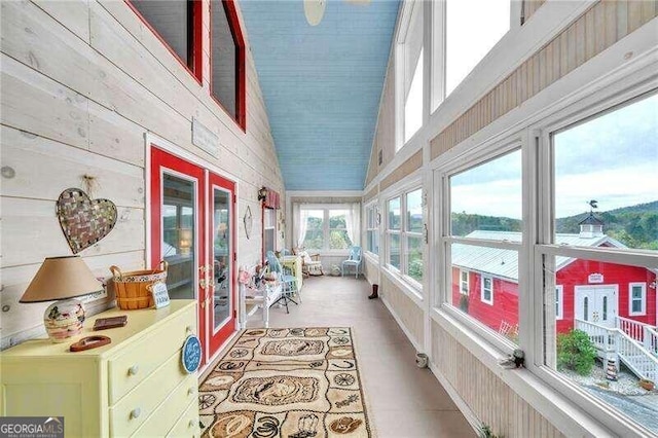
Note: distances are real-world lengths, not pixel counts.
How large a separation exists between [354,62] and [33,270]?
14.9 feet

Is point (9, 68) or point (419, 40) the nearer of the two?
point (9, 68)

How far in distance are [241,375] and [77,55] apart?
8.08 feet

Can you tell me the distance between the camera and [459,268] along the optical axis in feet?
7.55

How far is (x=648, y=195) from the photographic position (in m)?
0.97

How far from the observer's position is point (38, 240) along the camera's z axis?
114 cm

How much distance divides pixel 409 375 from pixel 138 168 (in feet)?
8.60

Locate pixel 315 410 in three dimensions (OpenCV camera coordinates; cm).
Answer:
(-10, 136, 205)

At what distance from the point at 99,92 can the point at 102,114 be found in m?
0.11

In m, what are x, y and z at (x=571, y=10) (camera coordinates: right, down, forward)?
(0.94, -0.81, 1.13)

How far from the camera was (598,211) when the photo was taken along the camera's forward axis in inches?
45.2

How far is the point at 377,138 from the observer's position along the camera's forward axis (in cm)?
557

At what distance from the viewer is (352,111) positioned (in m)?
5.29

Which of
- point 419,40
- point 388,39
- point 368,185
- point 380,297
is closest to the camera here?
point 419,40

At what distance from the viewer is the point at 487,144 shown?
175 centimetres

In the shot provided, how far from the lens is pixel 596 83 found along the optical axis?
104 cm

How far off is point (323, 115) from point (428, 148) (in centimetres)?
310

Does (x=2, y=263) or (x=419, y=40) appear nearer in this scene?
(x=2, y=263)

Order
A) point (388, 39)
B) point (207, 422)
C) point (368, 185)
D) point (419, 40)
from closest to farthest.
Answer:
point (207, 422), point (419, 40), point (388, 39), point (368, 185)

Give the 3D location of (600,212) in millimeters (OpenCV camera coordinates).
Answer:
(1069, -26, 1140)

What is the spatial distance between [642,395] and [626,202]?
69 centimetres

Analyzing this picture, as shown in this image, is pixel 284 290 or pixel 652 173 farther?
pixel 284 290

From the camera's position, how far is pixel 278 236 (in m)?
6.41
